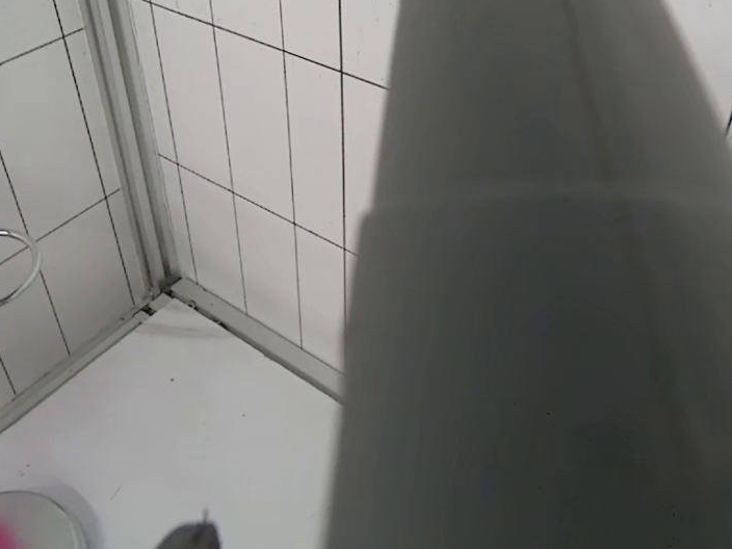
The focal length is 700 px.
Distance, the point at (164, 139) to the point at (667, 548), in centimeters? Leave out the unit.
69.8
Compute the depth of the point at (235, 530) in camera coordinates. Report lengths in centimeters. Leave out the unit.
60.1
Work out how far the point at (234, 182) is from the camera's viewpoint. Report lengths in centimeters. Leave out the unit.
67.6
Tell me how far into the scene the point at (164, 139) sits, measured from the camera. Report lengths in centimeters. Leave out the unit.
71.5
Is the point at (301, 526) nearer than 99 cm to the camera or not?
yes
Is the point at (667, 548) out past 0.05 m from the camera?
yes
